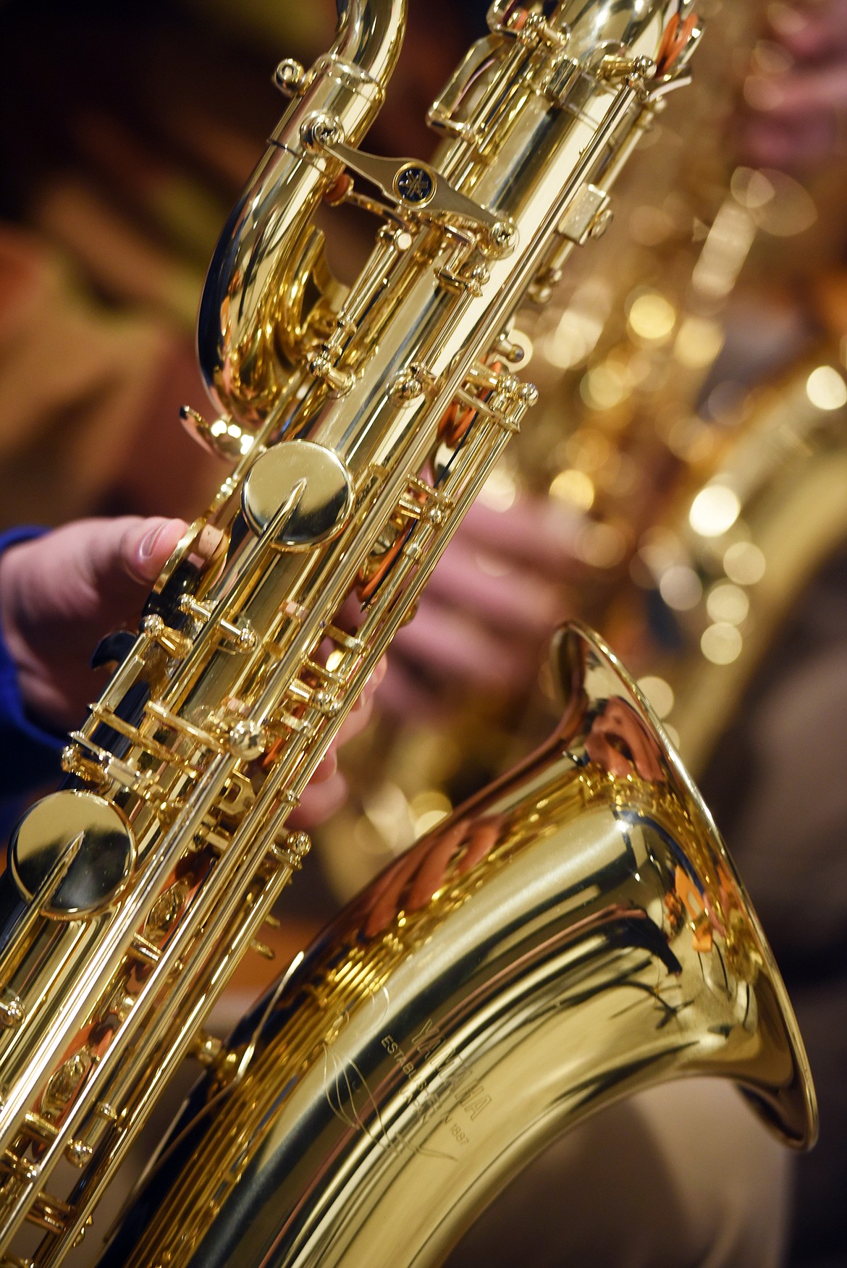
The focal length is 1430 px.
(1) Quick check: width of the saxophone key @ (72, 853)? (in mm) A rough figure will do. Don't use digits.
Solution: forty-nine millimetres
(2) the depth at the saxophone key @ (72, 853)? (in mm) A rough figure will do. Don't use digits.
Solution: five hundred thirty-seven millimetres
